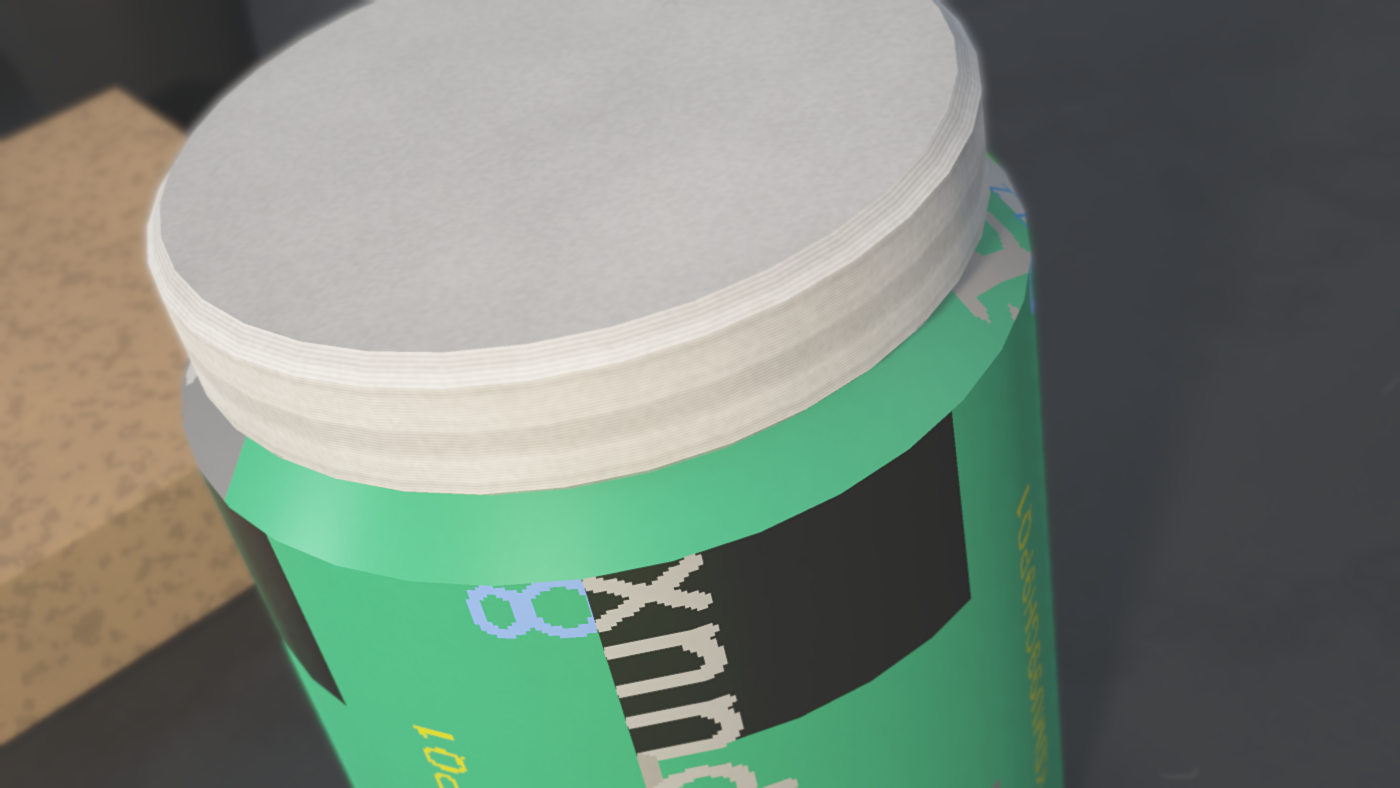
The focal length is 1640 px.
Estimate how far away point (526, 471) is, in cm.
13.0
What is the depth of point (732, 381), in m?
0.13
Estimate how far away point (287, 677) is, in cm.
25.6
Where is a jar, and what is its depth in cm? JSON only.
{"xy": [627, 393], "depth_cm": 12.6}
